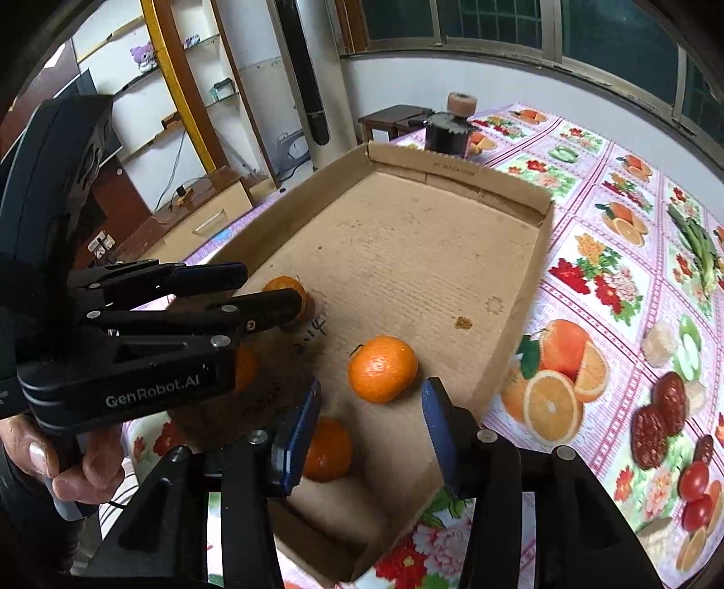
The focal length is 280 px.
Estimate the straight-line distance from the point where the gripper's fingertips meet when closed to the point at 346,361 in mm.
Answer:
41

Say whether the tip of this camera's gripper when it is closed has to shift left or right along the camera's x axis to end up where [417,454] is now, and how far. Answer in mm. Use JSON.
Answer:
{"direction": "right", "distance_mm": 24}

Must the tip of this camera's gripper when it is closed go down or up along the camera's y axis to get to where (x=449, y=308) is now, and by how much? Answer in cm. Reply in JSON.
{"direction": "up", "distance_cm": 3.9}

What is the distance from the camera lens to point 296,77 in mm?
1206

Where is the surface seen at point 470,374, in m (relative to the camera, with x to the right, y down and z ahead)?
(0.060, 0.037, 0.154)

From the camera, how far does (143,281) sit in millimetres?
120

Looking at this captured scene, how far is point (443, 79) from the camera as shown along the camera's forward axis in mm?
1077

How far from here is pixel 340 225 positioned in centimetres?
24.1

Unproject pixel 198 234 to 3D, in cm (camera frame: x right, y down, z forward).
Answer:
(-103.2, -46.9, 140.8)

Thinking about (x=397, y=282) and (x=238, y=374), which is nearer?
(x=238, y=374)

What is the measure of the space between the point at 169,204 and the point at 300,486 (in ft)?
6.661

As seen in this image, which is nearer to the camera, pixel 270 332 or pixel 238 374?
pixel 238 374

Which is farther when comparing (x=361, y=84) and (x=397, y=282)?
(x=361, y=84)

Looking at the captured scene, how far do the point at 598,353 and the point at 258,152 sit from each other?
2103 mm

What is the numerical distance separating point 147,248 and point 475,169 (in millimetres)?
1700

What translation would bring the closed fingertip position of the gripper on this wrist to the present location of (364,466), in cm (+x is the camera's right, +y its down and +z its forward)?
(-0.3, 4.6, 0.3)

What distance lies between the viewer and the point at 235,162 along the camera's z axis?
5.417ft

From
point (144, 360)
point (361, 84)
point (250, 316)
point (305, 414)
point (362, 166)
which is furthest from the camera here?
point (361, 84)

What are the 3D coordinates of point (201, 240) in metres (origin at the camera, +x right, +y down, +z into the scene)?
(-1.031, -0.436, 1.451)

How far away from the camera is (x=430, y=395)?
0.360ft

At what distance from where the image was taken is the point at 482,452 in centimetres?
7.0

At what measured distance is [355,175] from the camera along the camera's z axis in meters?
0.275

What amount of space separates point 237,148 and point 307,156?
1.969ft

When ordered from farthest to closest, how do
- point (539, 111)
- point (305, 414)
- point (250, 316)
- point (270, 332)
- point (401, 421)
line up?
point (539, 111)
point (270, 332)
point (401, 421)
point (250, 316)
point (305, 414)

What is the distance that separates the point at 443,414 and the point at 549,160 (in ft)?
1.327

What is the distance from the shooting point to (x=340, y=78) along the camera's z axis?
1335 millimetres

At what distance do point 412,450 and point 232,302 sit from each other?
0.116 m
